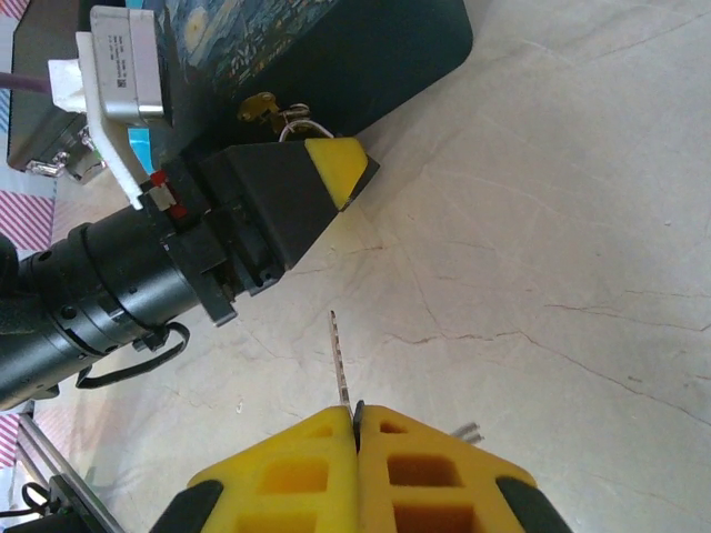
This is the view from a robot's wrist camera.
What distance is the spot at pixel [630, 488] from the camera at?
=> about 150 millimetres
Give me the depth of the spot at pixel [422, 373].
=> about 208 millimetres
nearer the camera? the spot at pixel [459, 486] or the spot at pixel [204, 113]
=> the spot at pixel [459, 486]
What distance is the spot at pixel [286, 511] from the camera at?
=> about 58 millimetres
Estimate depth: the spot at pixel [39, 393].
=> about 191 millimetres
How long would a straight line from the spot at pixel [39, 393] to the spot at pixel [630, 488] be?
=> about 239 millimetres
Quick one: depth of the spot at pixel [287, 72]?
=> about 183 millimetres
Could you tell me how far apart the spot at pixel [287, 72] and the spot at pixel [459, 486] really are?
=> about 171 millimetres
